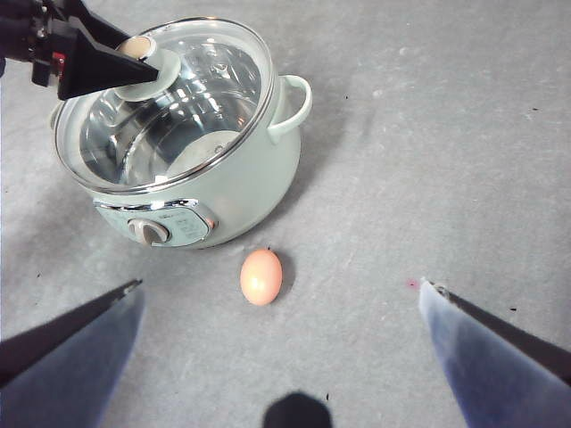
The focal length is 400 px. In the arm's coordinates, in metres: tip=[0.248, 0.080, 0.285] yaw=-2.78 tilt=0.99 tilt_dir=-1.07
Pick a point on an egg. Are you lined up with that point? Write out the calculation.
Egg: pixel (260, 275)
Spot straight below the gripper: (352, 414)
Error right in the picture ≈ -0.077 m
Error up in the picture ≈ 0.119 m
Picture right, in the arm's axes = (cos(yaw), sin(yaw)) = (cos(-2.78), sin(-2.78)) = (-0.935, -0.354)
Picture up, in the arm's axes = (-sin(yaw), cos(yaw)) = (0.354, -0.935)
Move = error right × picture right + error up × picture up = -0.077 × (-0.935, -0.354) + 0.119 × (0.354, -0.935) = (0.114, -0.084) m
Target = tip + move = (0.248, 0.080) + (0.114, -0.084) = (0.362, -0.004) m
Length of the move = √(0.114² + (-0.084)²) = 0.142 m
Lined up (within 0.02 m)? 0.142 ≥ 0.02, so no
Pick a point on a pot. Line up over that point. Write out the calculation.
Pot: pixel (260, 178)
Spot straight below the gripper: (352, 414)
Error right in the picture ≈ -0.069 m
Error up in the picture ≈ 0.200 m
Picture right, in the arm's axes = (cos(yaw), sin(yaw)) = (cos(-2.78), sin(-2.78)) = (-0.935, -0.354)
Picture up, in the arm's axes = (-sin(yaw), cos(yaw)) = (0.354, -0.935)
Move = error right × picture right + error up × picture up = -0.069 × (-0.935, -0.354) + 0.200 × (0.354, -0.935) = (0.135, -0.163) m
Target = tip + move = (0.248, 0.080) + (0.135, -0.163) = (0.383, -0.083) m
Length of the move = √(0.135² + (-0.163)²) = 0.212 m
Already lined up (within 0.02 m)? 0.212 ≥ 0.02, so no
